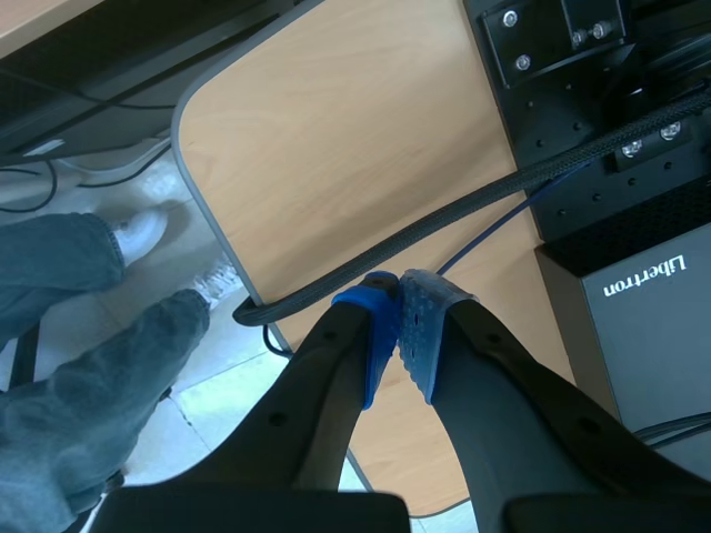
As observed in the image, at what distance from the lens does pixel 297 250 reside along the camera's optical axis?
0.357m

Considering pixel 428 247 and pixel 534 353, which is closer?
pixel 428 247

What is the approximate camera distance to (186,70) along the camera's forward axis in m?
0.564

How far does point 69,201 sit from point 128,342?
430 millimetres

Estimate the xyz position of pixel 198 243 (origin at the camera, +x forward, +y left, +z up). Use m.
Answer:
(1.075, 0.395, 0.078)

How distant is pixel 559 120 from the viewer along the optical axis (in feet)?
1.067

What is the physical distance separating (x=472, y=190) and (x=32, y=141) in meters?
0.570

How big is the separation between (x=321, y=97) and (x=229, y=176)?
9.2 cm

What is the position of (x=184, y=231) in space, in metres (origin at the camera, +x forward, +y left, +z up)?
(1.064, 0.424, 0.107)

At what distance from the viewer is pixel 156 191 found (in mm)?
1031

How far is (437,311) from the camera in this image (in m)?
0.106

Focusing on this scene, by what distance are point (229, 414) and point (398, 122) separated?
3.620 feet

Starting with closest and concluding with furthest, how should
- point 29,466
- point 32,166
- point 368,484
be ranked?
point 368,484
point 29,466
point 32,166

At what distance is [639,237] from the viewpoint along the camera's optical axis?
30.7cm

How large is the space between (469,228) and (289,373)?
29.9cm

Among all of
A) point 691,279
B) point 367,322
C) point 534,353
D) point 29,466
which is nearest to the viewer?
point 367,322

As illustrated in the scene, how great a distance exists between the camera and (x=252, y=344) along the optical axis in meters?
1.156

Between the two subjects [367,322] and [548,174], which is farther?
[548,174]

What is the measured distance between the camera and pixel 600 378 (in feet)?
1.101

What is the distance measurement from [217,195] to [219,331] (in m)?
0.859

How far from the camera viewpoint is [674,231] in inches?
11.61

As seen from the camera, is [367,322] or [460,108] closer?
[367,322]

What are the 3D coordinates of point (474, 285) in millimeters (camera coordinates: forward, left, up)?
(373, -99, -9)
